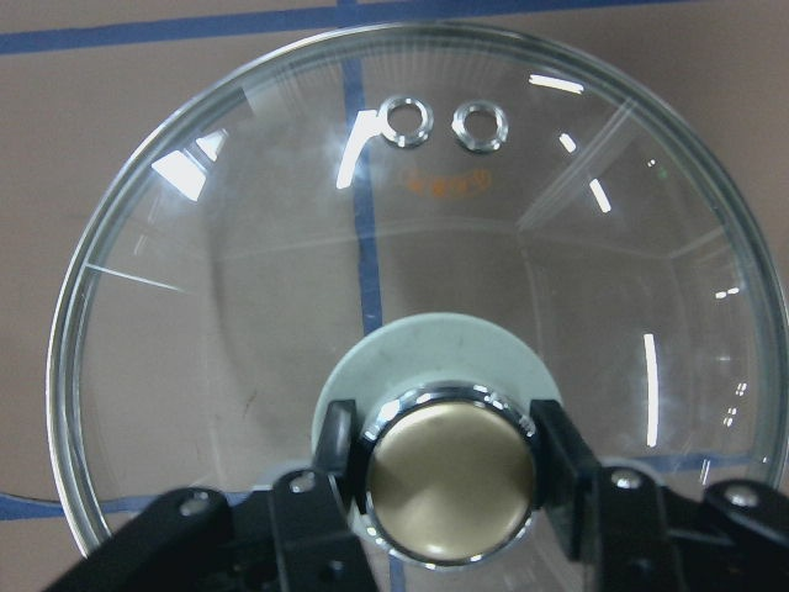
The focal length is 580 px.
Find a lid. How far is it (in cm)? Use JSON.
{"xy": [376, 175], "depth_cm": 25.9}
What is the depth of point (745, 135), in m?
0.276
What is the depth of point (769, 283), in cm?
18.7
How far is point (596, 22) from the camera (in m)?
0.270
